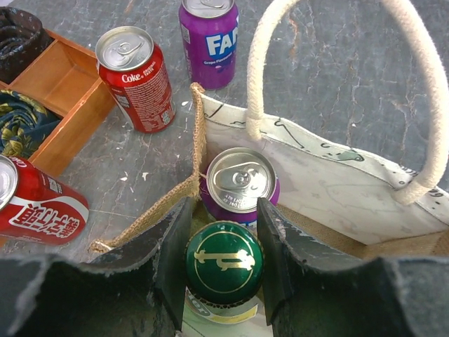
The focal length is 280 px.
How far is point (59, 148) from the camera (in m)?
0.31
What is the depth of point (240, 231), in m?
0.10
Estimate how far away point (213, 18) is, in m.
0.27
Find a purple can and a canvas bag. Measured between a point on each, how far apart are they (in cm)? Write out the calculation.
Purple can: pixel (241, 181), depth ≈ 20.9 cm
Canvas bag: pixel (337, 189), depth ≈ 23.5 cm
Gap in the image plane ≈ 8.4 cm
Depth gap = 23.5 - 20.9 = 2.6 cm
Straight-line distance = √(gap in the image plane² + depth gap²) = √(8.4² + 2.6²) = 8.8 cm
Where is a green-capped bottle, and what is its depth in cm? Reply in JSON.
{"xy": [224, 260], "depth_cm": 9.9}
